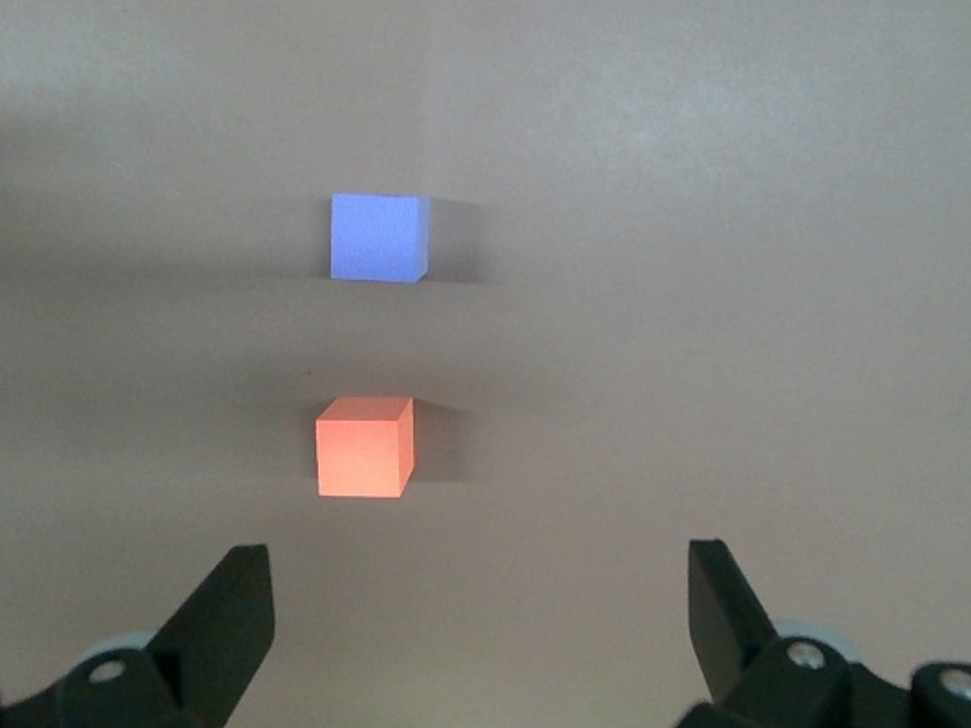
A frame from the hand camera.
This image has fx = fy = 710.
<question>If y grows downward from the top of the photo, does the orange block located at (362, 432) have a bigger y than the blue block located at (379, 229)?</question>
<answer>Yes</answer>
<question>If the blue block located at (379, 229) is the target, is a rightward correction in the camera view the wrong move?</question>
<answer>Yes</answer>
